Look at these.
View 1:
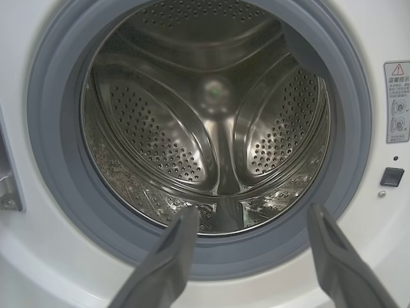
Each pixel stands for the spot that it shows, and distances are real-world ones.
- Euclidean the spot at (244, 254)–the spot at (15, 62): 303 mm
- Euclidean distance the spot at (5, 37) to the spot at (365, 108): 316 mm
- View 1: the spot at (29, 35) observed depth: 249 mm
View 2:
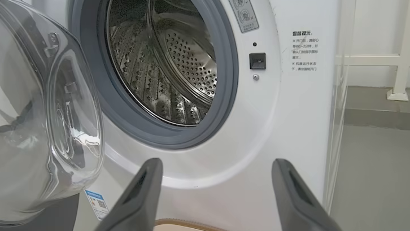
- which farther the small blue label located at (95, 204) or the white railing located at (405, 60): the white railing
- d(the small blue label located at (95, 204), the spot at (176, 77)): 408 mm
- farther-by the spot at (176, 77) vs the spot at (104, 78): 229 mm
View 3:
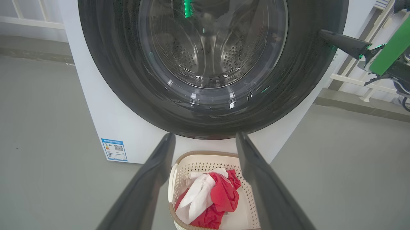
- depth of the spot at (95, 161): 560 mm
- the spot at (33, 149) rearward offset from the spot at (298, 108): 133 mm
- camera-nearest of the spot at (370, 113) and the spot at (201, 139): the spot at (201, 139)
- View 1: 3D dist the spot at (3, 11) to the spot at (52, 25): 37 mm
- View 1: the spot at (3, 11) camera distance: 242 mm
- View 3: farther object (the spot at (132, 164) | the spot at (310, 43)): the spot at (132, 164)
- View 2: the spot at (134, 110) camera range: 603 mm
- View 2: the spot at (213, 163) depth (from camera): 492 mm
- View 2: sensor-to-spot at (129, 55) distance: 657 mm
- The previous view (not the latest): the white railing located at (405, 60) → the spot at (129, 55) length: 959 mm
